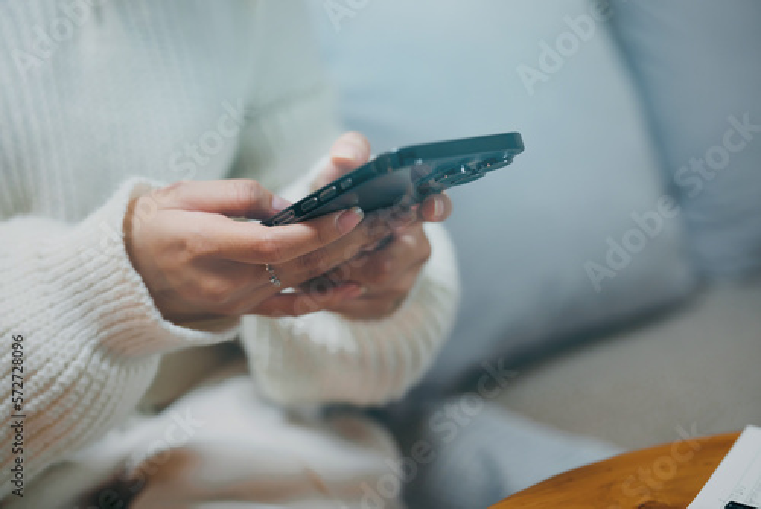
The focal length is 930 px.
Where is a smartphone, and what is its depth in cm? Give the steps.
Location: (408, 176)
Edges: (262, 221), (521, 142)
Span in pixels = sqrt((521 - 262)^2 + (221 - 142)^2) = 271 px
Physical span ≈ 14.3 cm
Depth = focal length * physical span / span in pixels = 930 * 14.3 / 271 = 49.1 cm
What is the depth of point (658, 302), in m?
0.668
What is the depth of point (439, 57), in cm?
72.1
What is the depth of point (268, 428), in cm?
70.8
